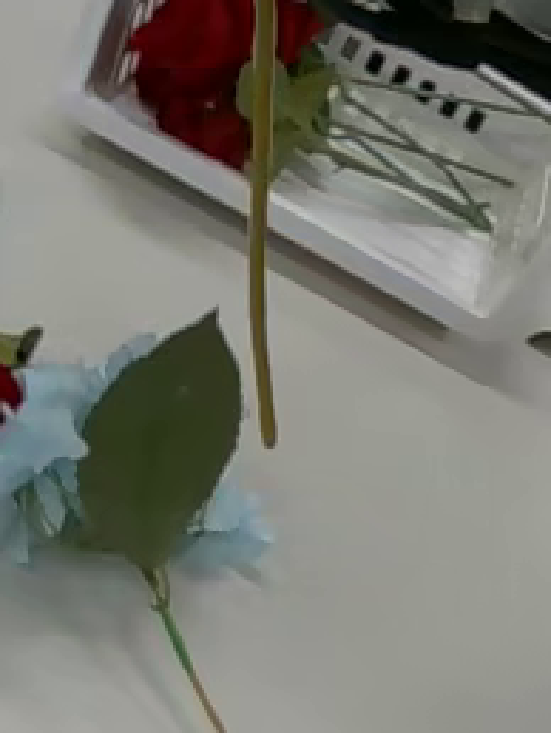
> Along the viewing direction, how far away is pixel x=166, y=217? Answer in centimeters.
about 79.6 centimeters
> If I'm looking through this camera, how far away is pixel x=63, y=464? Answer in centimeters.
about 47.9 centimeters
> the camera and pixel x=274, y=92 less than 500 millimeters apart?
no
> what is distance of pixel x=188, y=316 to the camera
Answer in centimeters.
about 71.7 centimeters
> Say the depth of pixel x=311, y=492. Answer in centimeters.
about 63.9 centimeters
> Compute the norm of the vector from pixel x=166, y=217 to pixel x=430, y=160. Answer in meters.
about 0.296 meters
